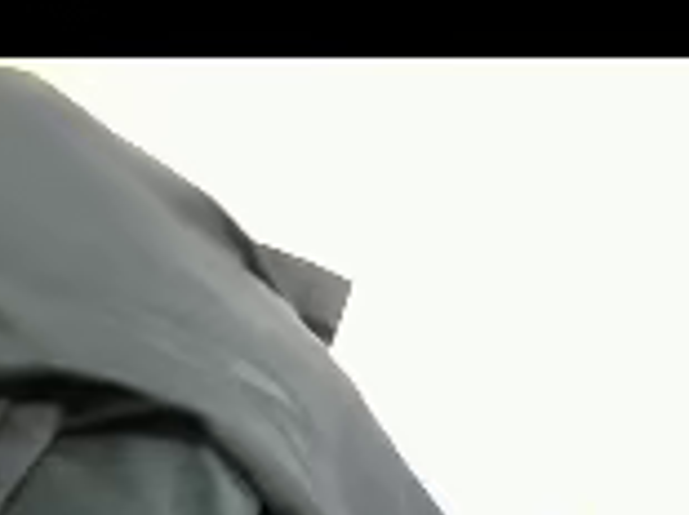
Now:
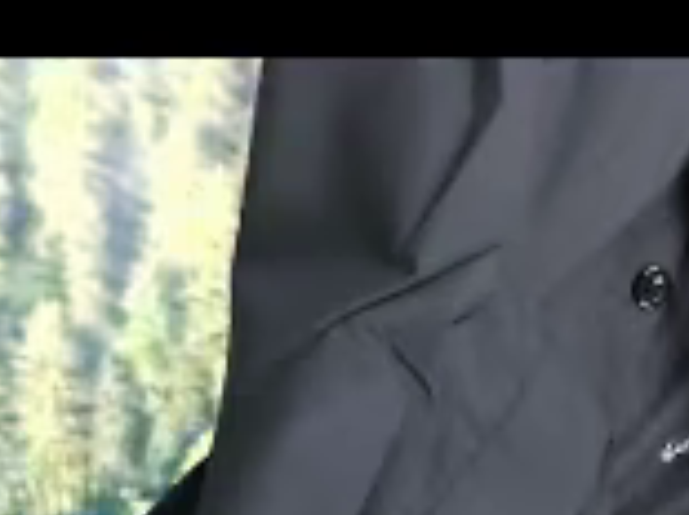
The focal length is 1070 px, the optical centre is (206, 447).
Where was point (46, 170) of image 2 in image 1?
out of view
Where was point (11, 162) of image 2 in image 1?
out of view
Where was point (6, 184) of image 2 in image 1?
out of view
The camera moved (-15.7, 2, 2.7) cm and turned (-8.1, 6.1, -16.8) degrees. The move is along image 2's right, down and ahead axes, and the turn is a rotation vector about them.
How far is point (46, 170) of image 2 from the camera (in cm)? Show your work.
Match in image 1: out of view, so can't triangulate
Estimated depth ≈ 28.5 cm
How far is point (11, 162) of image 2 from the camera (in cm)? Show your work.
Match in image 1: out of view, so can't triangulate
Estimated depth ≈ 28.0 cm
